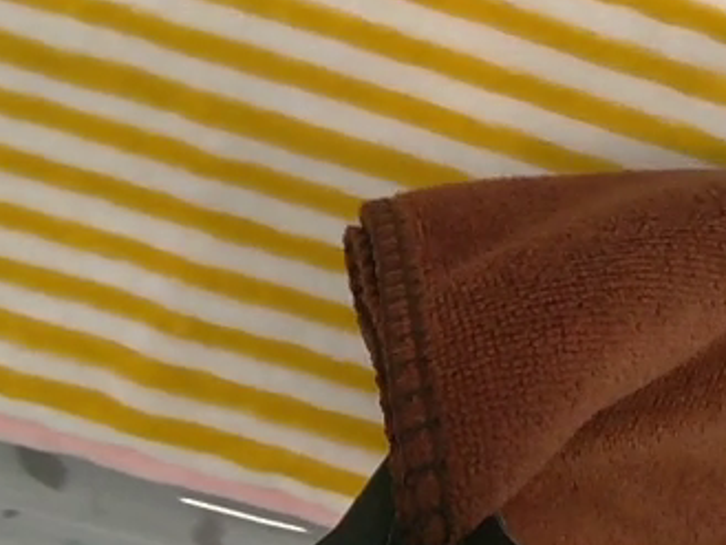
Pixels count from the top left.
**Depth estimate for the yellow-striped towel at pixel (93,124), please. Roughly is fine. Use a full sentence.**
Relative to the camera, the yellow-striped towel at pixel (93,124) sits at a depth of 26cm.

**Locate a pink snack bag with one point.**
I can't see the pink snack bag here.

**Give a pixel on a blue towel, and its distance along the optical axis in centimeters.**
I don't see a blue towel.

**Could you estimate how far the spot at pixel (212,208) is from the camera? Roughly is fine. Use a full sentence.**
The distance from the camera to the spot at pixel (212,208) is 26cm.

